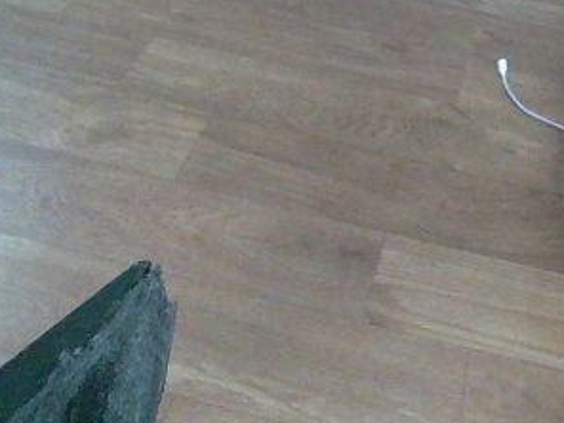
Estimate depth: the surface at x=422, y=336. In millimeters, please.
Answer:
740
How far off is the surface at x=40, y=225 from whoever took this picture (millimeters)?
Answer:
834
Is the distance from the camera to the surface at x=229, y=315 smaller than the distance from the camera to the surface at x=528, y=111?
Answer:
yes
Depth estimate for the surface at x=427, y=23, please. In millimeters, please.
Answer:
1083
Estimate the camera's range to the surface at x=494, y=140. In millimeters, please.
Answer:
929
